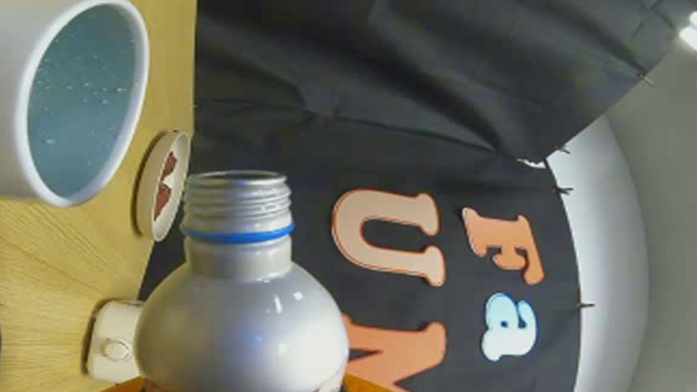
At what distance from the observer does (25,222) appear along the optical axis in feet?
0.576

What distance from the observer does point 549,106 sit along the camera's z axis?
0.931m

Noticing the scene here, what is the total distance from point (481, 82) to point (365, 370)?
749 millimetres

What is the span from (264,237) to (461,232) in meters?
0.875

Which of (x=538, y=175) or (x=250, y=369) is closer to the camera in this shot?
(x=250, y=369)

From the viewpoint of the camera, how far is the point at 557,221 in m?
1.084

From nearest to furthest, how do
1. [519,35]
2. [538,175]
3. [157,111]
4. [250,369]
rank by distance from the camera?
[250,369] → [157,111] → [519,35] → [538,175]

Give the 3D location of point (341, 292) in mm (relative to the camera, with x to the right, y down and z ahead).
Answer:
(-8, 213, 751)

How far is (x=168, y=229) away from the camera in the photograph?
1.933ft

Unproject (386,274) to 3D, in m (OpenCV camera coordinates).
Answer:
(0.083, 0.180, 0.800)

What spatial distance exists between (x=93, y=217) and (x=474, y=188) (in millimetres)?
894

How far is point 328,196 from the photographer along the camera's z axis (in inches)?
33.23

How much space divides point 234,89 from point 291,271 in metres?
0.789

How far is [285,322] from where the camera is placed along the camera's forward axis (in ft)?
0.313

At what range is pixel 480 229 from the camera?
94.3 centimetres

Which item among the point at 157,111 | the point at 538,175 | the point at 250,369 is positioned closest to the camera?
the point at 250,369

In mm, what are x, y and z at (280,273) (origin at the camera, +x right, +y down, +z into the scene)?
(-18, 24, 103)

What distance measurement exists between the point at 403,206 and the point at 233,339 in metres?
0.815

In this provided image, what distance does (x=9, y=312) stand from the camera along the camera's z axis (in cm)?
16.3

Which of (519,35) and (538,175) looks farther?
(538,175)

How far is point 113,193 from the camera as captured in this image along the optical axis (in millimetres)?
345

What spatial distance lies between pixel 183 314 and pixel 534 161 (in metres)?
1.222

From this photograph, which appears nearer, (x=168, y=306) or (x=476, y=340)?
(x=168, y=306)
